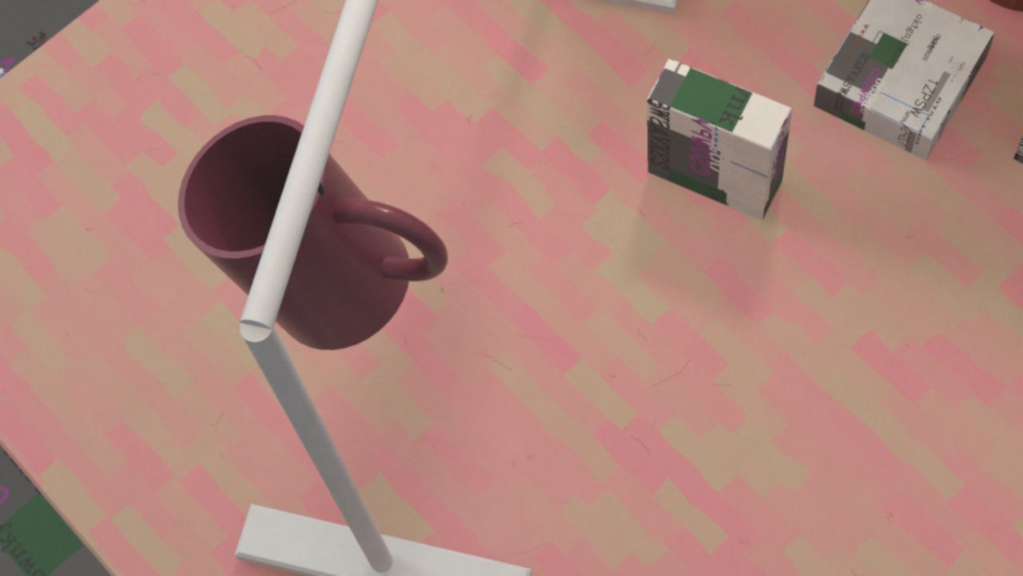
### Guess how far the point at (578, 342) is from the lens. Answer in cm.
107.4

### I wonder if the box at (904, 72) is further away from the camera than the mug at (336, 245). Answer yes or no.
Yes.

### The box at (904, 72) to the point at (578, 342), how far (cm)?
24.7

